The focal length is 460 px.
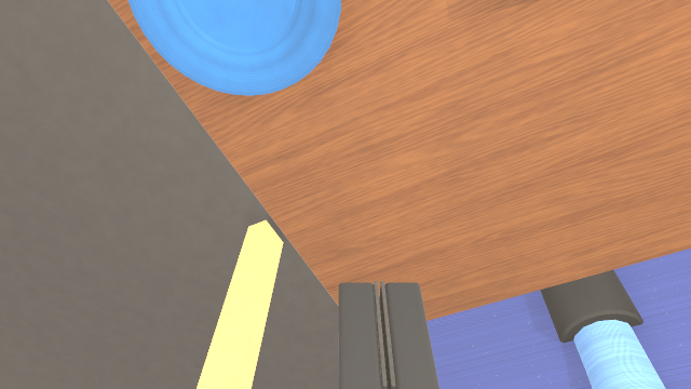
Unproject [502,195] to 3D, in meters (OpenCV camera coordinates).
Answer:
(0.146, 0.001, 0.433)

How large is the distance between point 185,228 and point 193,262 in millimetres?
173

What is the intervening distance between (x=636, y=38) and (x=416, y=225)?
236 mm

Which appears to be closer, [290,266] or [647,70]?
[647,70]

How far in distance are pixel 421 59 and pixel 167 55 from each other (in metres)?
0.193

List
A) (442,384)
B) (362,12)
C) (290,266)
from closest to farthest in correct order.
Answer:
1. (362,12)
2. (442,384)
3. (290,266)

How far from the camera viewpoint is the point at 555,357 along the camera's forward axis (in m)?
0.519

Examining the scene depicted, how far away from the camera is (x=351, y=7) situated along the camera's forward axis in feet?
1.111

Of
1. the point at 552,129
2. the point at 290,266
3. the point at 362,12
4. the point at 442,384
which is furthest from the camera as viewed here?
the point at 290,266

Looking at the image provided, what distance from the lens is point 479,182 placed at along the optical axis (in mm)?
425

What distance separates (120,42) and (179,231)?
2.312 feet

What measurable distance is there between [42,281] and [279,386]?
1168 mm

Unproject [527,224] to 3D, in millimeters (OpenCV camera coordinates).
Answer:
(177, 29, 452)

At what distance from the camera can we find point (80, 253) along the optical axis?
1820 millimetres

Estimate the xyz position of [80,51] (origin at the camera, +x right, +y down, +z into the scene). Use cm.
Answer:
(-76.0, -41.0, 133.2)

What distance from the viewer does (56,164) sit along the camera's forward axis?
157.2 centimetres

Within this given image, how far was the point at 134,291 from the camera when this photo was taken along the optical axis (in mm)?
1939

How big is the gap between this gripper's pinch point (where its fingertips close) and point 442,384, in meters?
0.492

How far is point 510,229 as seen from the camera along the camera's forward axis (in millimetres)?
457

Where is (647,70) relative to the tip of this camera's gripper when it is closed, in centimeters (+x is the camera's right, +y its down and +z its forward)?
(22.4, -12.2, 23.7)

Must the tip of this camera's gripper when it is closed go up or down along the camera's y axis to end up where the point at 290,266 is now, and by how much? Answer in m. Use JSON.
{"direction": "down", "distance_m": 0.253}

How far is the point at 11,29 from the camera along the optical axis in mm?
1303

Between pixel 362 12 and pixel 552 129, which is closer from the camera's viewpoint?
pixel 362 12

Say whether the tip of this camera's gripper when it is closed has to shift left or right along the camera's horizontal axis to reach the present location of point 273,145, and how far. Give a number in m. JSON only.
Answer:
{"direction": "left", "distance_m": 0.072}

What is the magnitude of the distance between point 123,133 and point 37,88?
10.57 inches

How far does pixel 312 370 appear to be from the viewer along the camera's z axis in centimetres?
222.5
